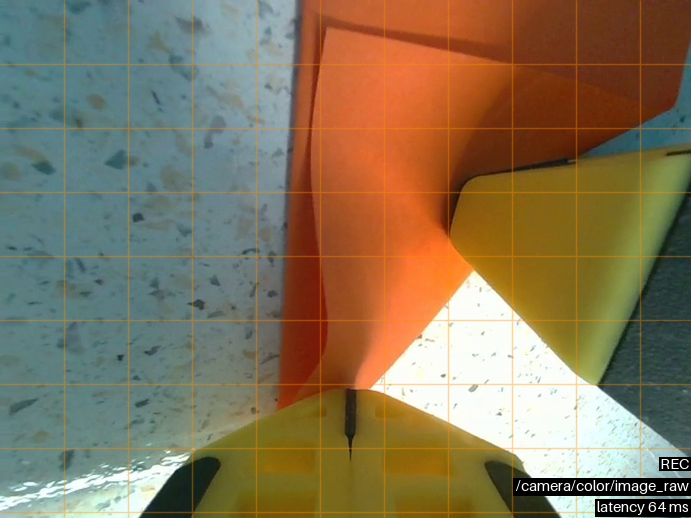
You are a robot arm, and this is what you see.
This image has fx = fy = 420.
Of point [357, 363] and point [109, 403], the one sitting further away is point [357, 363].
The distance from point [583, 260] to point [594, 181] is 1.2 cm.
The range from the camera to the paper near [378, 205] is 8.1 cm.
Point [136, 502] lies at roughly 8.4 cm from the camera.
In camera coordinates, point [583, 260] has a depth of 6.4 cm.
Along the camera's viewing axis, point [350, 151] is 7.4 cm out.
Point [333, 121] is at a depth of 7.0 cm.
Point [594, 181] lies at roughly 6.3 cm from the camera.
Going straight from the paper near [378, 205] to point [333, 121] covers 1.9 cm.
